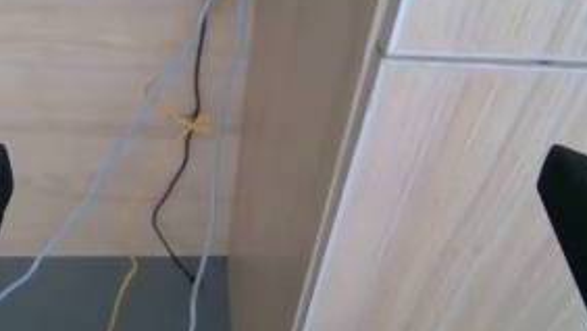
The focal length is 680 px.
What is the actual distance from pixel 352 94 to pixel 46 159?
2.358 ft

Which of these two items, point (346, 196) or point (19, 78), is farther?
point (19, 78)

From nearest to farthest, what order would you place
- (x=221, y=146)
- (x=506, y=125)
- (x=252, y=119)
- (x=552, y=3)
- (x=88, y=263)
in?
(x=552, y=3) < (x=506, y=125) < (x=252, y=119) < (x=221, y=146) < (x=88, y=263)

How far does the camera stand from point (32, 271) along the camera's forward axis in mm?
1138

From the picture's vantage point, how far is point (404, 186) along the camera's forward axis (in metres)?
0.465

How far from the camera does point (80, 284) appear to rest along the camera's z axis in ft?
3.718

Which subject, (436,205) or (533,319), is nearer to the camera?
(436,205)

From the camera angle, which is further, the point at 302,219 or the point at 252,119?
the point at 252,119

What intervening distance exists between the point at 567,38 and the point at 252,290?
0.545m

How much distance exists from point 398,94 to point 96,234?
84.3 centimetres

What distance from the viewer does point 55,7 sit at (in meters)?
0.861

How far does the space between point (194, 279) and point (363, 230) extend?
71.5 cm

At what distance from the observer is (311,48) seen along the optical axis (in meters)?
0.543

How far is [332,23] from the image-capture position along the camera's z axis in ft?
1.589

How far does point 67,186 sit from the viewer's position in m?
1.063

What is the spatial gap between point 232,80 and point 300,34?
385mm

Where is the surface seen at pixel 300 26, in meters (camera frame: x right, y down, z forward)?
(0.003, -0.111, 0.582)

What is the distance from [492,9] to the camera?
0.379 m

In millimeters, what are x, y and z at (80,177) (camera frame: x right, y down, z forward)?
(-329, 23, 1055)

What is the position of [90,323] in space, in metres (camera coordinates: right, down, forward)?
(-0.326, 0.256, 1.090)

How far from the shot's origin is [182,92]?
967 mm

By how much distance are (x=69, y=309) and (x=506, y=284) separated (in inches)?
30.45

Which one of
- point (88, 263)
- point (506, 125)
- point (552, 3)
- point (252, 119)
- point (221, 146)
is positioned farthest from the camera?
point (88, 263)
